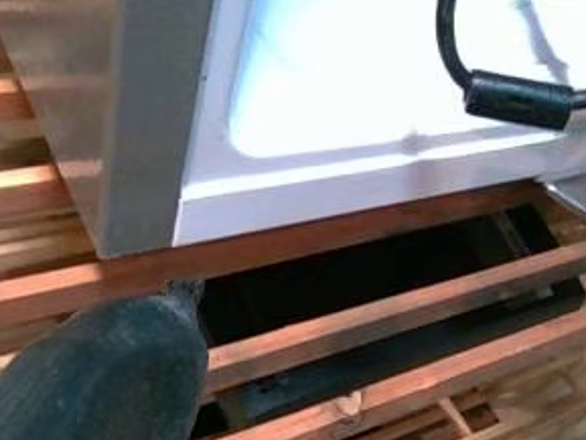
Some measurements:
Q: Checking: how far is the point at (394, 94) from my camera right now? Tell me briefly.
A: 279 mm.
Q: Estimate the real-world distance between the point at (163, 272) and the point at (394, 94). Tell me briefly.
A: Approximately 97 mm.
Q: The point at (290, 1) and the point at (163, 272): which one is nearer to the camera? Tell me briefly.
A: Looks like the point at (163, 272).
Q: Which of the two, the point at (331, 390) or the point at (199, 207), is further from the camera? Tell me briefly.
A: The point at (331, 390) is the more distant one.
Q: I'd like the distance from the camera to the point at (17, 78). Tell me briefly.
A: Its depth is about 295 mm.
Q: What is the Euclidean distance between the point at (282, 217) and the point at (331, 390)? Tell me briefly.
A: Roughly 63 mm in a straight line.
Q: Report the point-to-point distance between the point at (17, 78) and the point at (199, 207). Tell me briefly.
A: roughly 99 mm
